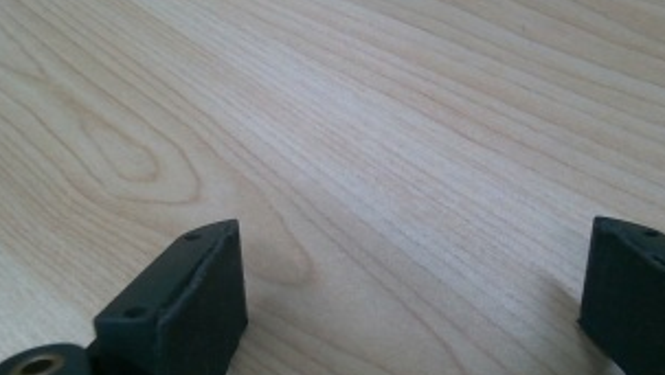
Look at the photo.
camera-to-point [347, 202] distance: 12.0 centimetres.
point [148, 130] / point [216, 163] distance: 2.4 centimetres.
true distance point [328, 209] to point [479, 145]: 4.4 centimetres.
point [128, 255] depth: 11.7 centimetres.
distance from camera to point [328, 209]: 11.9 centimetres.
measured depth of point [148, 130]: 13.8 centimetres.
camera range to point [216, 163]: 12.9 centimetres.
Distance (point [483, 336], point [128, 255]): 8.4 centimetres.
